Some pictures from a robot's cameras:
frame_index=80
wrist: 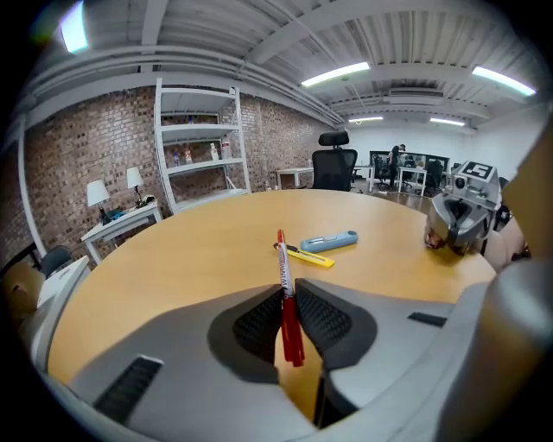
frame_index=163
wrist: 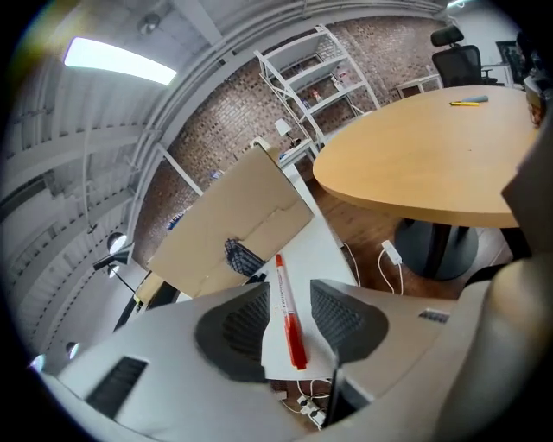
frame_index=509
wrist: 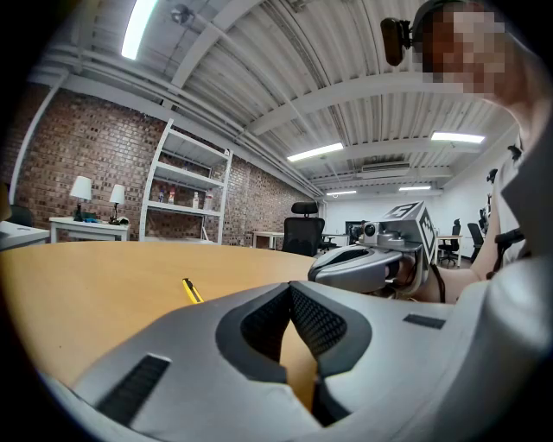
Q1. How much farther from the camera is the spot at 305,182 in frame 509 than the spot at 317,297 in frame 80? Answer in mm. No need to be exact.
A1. 4436

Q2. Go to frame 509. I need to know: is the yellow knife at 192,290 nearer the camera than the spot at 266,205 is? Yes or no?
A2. Yes.

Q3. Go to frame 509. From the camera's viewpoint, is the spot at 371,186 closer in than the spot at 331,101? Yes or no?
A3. No.

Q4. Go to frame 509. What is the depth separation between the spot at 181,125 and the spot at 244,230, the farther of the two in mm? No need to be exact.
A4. 1263

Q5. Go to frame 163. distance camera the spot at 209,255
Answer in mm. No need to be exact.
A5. 156

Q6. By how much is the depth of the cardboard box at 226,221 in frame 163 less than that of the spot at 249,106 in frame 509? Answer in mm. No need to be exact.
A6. 1664

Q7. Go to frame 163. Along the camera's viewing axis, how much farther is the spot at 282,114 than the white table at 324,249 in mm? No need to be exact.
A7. 1573

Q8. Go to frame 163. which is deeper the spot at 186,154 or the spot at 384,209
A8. spot at 186,154

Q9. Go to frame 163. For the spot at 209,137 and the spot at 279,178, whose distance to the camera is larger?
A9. spot at 209,137

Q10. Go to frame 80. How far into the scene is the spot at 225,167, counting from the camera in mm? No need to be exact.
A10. 1908

